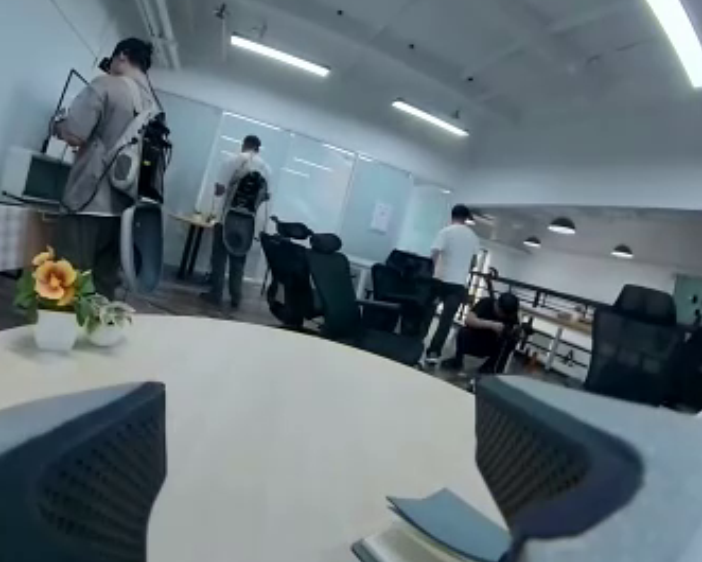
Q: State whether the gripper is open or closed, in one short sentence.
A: The gripper is open.
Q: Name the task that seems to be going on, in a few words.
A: Recording with wearable gripper equipment
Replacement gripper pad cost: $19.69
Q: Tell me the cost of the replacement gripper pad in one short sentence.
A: The replacement gripper pad costs $19.69.
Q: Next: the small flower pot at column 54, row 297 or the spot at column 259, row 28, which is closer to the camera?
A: The small flower pot at column 54, row 297.
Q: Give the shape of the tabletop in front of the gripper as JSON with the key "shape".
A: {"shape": "round"}
